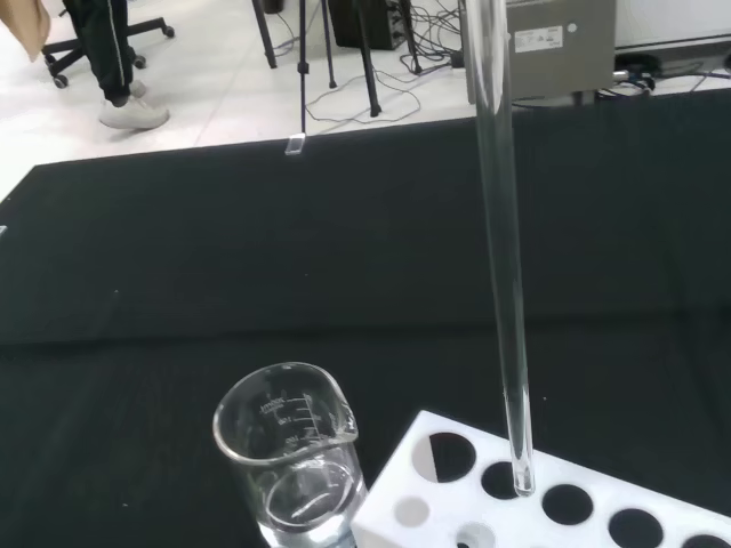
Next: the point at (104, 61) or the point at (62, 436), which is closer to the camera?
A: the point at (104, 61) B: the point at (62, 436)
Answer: B: the point at (62, 436)
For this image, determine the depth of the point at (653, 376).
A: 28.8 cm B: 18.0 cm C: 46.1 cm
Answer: C: 46.1 cm
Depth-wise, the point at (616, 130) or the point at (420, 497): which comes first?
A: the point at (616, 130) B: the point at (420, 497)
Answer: B: the point at (420, 497)
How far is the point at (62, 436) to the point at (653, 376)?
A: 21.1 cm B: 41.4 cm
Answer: B: 41.4 cm
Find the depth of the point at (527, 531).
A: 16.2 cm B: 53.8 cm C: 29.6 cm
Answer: C: 29.6 cm
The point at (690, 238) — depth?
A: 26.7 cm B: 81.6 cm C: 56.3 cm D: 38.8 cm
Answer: C: 56.3 cm
